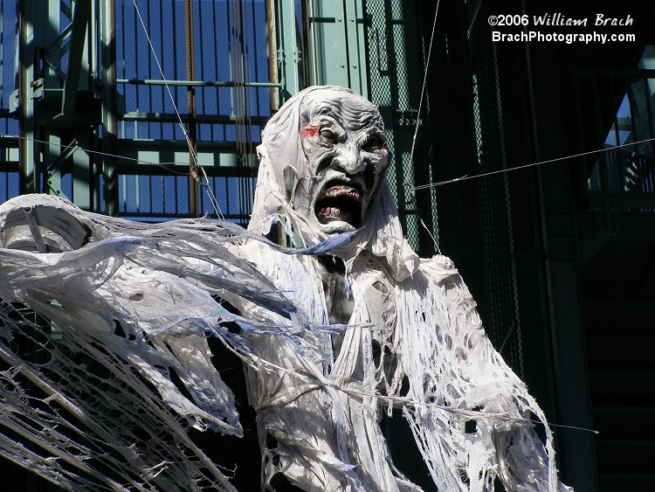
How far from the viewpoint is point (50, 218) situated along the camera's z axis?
8263 millimetres

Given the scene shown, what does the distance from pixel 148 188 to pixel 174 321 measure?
21.4 feet

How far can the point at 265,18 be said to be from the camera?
48.2 feet

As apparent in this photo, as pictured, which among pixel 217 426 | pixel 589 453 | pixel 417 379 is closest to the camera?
pixel 217 426

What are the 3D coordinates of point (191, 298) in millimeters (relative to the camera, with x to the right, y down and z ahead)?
(-470, 181, 8008)

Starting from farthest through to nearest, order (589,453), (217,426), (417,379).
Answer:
(589,453) > (417,379) > (217,426)

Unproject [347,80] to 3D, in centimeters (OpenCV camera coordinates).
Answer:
(11, -94, 1319)

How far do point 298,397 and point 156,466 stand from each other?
0.87 m

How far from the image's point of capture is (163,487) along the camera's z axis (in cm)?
827

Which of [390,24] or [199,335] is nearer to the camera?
[199,335]

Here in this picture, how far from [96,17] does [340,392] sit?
18.3ft

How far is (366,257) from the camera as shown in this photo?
9.56 m

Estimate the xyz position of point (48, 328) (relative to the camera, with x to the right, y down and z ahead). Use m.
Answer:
(-1.25, 0.37, 10.38)

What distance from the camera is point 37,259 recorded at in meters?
7.58

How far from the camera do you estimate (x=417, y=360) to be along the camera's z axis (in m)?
9.20

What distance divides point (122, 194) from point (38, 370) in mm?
6642

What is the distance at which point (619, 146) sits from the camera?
13685mm

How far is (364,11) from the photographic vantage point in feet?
44.5

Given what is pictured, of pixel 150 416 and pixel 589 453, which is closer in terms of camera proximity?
pixel 150 416

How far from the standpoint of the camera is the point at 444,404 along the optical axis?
9.17 meters

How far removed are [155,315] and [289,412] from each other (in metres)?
1.00

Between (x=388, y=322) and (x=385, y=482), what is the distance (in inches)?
37.7

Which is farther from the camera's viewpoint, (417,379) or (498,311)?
(498,311)
